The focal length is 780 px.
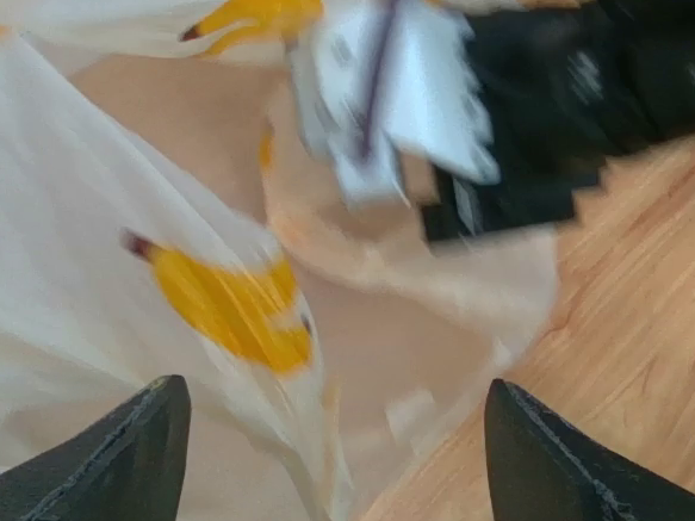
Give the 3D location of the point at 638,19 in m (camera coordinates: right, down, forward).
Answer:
(0.083, -0.068, 0.225)

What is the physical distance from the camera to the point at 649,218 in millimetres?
560

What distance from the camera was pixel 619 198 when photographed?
558mm

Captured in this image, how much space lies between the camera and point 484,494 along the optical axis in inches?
17.56

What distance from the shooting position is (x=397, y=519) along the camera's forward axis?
16.79 inches

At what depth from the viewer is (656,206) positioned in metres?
0.56

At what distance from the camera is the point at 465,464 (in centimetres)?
45.0

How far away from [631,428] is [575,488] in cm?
43.2

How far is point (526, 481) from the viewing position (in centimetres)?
11.9

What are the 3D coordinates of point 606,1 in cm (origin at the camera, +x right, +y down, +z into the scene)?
(7.4, -7.3, 22.5)

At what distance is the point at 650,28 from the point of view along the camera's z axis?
0.742 feet

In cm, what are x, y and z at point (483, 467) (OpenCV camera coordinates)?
(8.0, 12.3, 45.2)

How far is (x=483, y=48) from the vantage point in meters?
0.26
